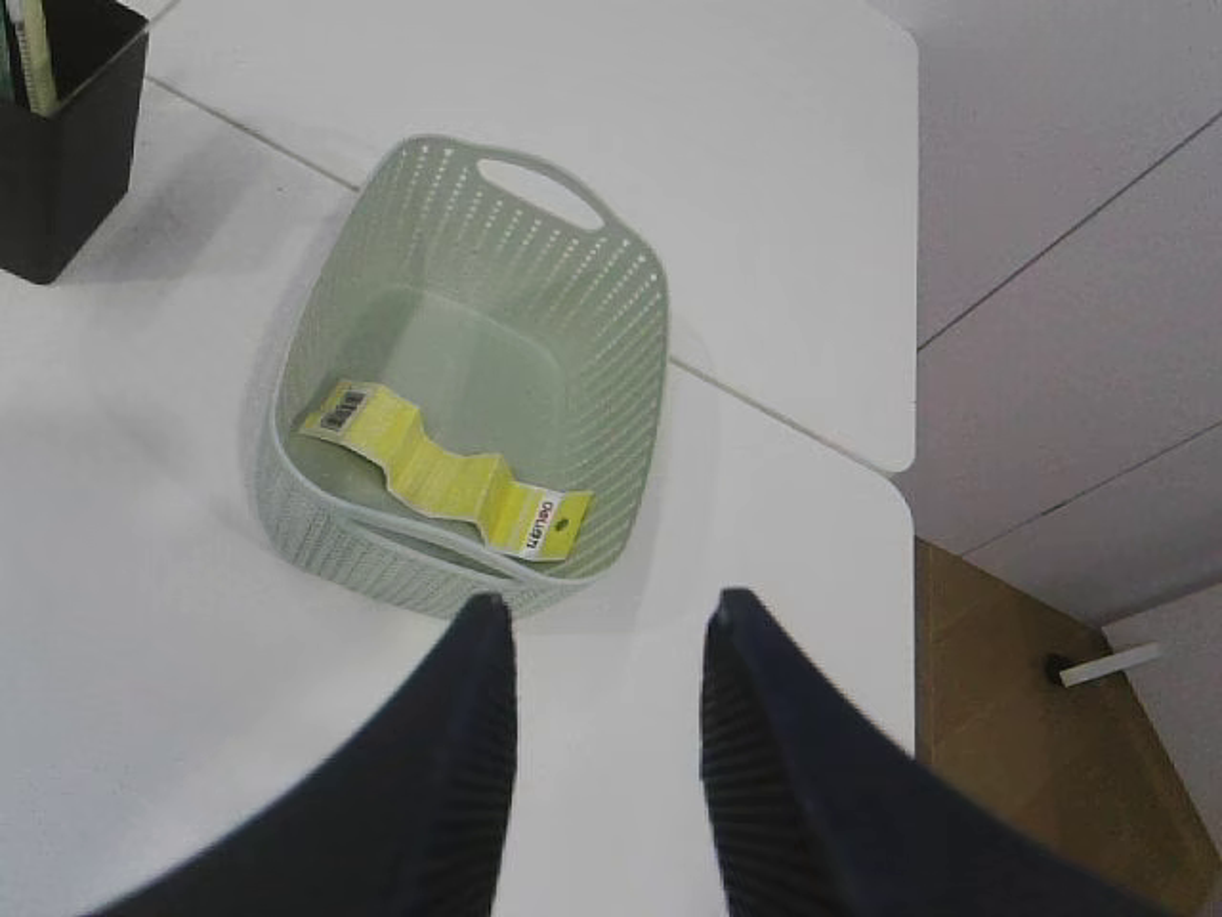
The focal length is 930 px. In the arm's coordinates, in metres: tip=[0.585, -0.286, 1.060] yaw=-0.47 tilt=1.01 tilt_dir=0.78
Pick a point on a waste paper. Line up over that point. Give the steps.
Waste paper: at (443, 472)
Spot straight below the gripper: (243, 835)
Error right in the image ~ 0.065 m
Error up in the image ~ 0.161 m
Image right, in the arm's axes = (cos(yaw), sin(yaw)) = (cos(-0.47), sin(-0.47)) = (0.892, -0.453)
Image up, in the arm's axes = (-sin(yaw), cos(yaw)) = (0.453, 0.892)
Move = error right * image right + error up * image up = 0.065 * (0.892, -0.453) + 0.161 * (0.453, 0.892) = (0.131, 0.114) m
New position = tip + move = (0.585, -0.286) + (0.131, 0.114) = (0.716, -0.172) m
Length of the move = sqrt(0.131**2 + 0.114**2) = 0.174 m
Lined up before moving (within 0.02 m)? 0.174 >= 0.02, so no
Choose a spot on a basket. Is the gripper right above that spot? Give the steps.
Basket: at (575, 287)
Spot straight below the gripper: (243, 835)
Error right in the image ~ 0.119 m
Error up in the image ~ 0.268 m
Image right, in the arm's axes = (cos(yaw), sin(yaw)) = (cos(-0.47), sin(-0.47)) = (0.892, -0.453)
Image up, in the arm's axes = (-sin(yaw), cos(yaw)) = (0.453, 0.892)
Move = error right * image right + error up * image up = 0.119 * (0.892, -0.453) + 0.268 * (0.453, 0.892) = (0.228, 0.185) m
New position = tip + move = (0.585, -0.286) + (0.228, 0.185) = (0.813, -0.101) m
Length of the move = sqrt(0.228**2 + 0.185**2) = 0.294 m
Lined up (within 0.02 m)? 0.294 >= 0.02, so no
